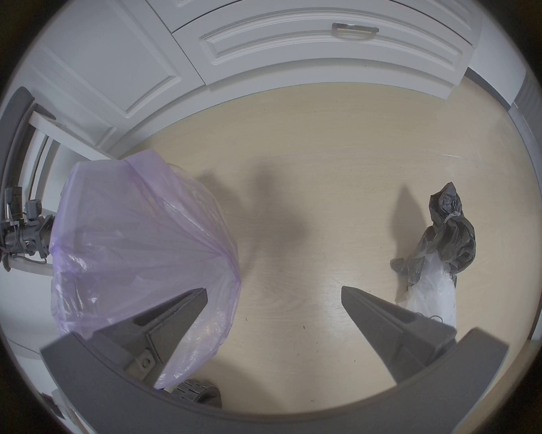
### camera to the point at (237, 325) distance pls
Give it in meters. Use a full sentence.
The camera sees the point at (237, 325) at a depth of 0.230 meters.

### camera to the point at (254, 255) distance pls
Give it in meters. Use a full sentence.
The camera sees the point at (254, 255) at a depth of 0.254 meters.

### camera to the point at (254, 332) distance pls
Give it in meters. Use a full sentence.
The camera sees the point at (254, 332) at a depth of 0.220 meters.

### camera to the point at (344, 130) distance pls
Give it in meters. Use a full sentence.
The camera sees the point at (344, 130) at a depth of 0.263 meters.

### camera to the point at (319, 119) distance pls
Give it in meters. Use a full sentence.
The camera sees the point at (319, 119) at a depth of 0.283 meters.

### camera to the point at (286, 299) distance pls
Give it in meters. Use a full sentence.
The camera sees the point at (286, 299) at a depth of 0.224 meters.

